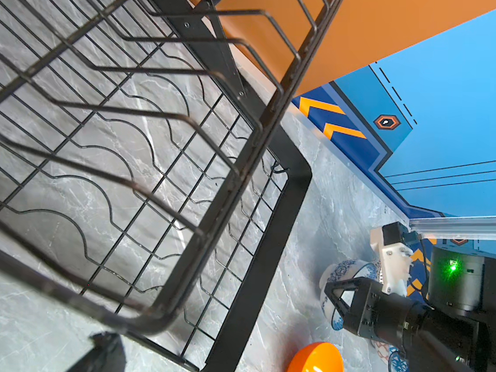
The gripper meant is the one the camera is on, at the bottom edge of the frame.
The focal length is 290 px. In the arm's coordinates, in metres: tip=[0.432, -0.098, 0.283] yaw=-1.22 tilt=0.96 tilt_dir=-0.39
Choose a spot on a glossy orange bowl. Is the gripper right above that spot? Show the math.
Glossy orange bowl: at (316, 368)
Where the gripper would land: (70, 278)
Offset right in the image ≈ 0.335 m
Offset up in the image ≈ -0.151 m
Image right, in the arm's axes = (cos(yaw), sin(yaw)) = (cos(-1.22), sin(-1.22)) = (0.344, -0.939)
Image up, in the arm's axes = (-sin(yaw), cos(yaw)) = (0.939, 0.344)
Move = offset right · image right + offset up · image up = 0.335 · (0.344, -0.939) + (-0.151) · (0.939, 0.344) = (-0.027, -0.367) m
New position = tip + move = (0.432, -0.098) + (-0.027, -0.367) = (0.405, -0.465) m
Distance to move = √((-0.027)² + (-0.367)²) = 0.368 m
Lined up (within 0.02 m)? 0.368 ≥ 0.02, so no
